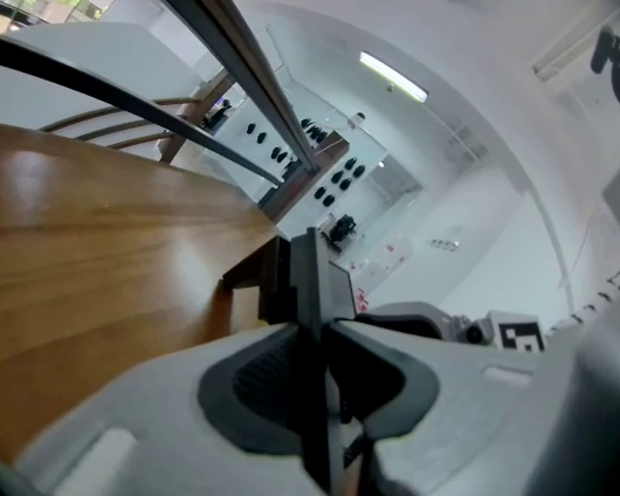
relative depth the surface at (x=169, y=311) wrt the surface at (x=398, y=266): -206.0 centimeters.
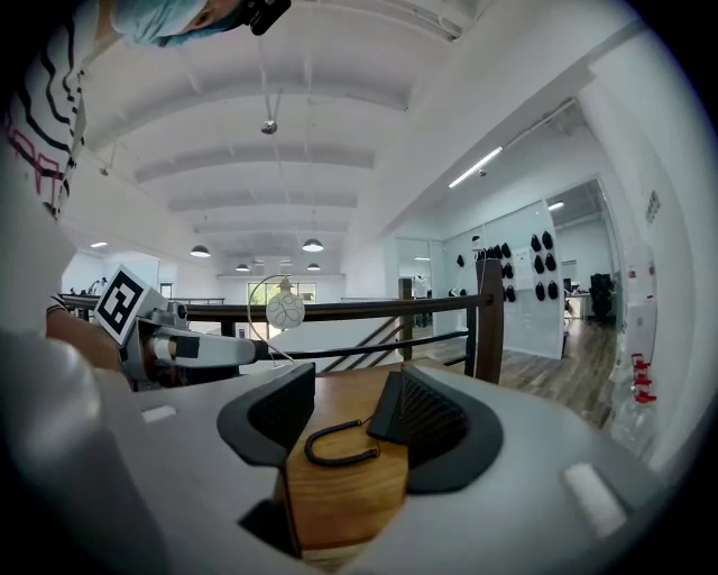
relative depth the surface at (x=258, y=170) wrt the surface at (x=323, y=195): -116.7 centimeters.
